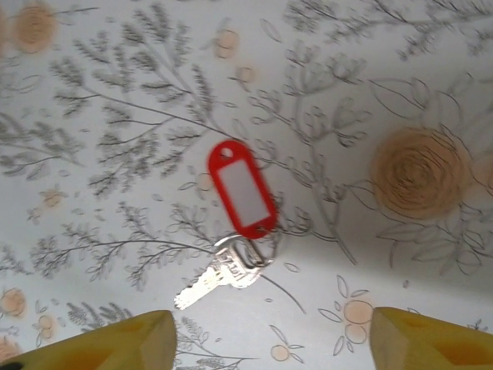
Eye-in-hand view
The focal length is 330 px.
Trimming the picture strip by strip from its top, does the red oblong tag at 241,185 survive longer than the keys at 225,273? Return JSON.
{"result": "no"}
Sweeping upward from the bottom border of the picture, would the keys at 225,273 be reached before the red oblong tag at 241,185? Return JSON.
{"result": "yes"}
